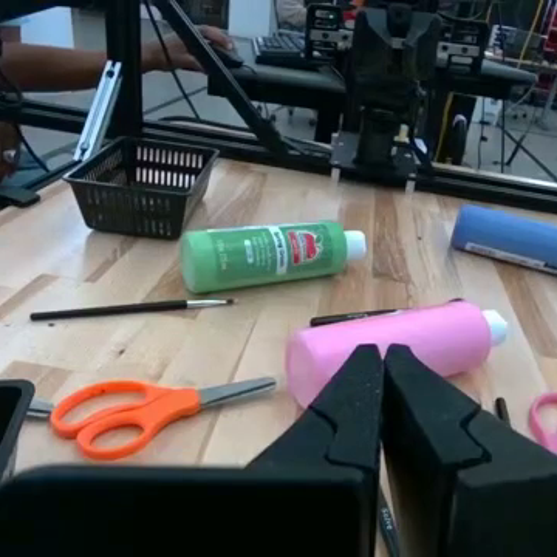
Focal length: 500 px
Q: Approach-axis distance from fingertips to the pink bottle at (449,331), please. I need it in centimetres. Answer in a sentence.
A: Along where the gripper points, the separation between its tips and the pink bottle at (449,331) is 20.4 centimetres.
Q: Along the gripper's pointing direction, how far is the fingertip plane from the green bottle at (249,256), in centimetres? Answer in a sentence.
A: The remaining forward travel before the fingers are even with the green bottle at (249,256) is 28.2 centimetres.
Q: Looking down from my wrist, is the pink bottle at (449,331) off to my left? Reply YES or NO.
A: NO
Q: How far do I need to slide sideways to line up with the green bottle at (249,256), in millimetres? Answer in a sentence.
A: Lining my fingers up with the green bottle at (249,256) takes a sideways move of 75 millimetres left.
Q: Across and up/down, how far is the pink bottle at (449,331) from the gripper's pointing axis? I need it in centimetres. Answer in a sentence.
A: Aligning the claw with the pink bottle at (449,331) in the end effector's frame takes 6.7 centimetres right and 9.3 centimetres down.
